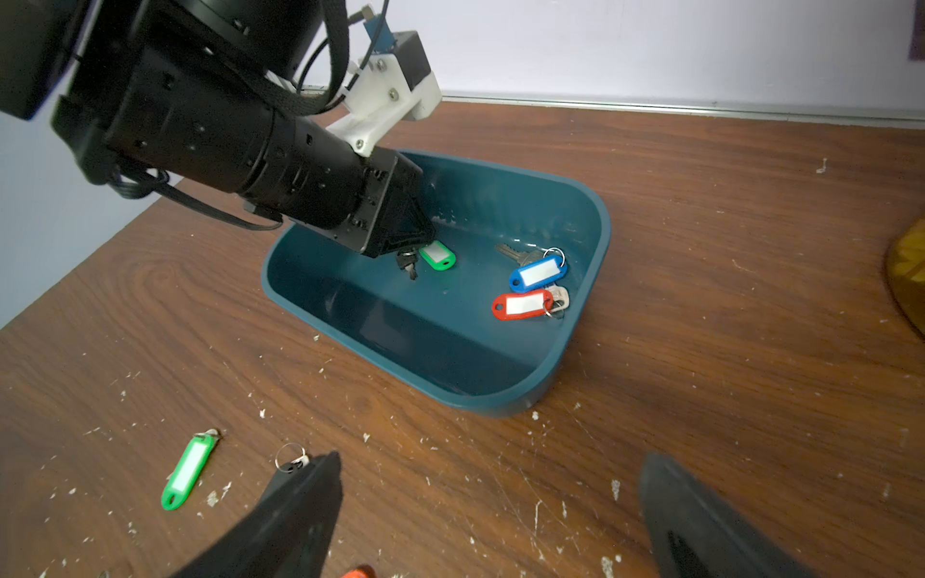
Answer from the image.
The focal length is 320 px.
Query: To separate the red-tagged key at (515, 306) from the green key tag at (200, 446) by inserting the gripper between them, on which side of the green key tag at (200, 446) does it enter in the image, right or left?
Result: right
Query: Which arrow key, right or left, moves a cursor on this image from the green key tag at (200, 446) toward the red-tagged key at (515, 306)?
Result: right
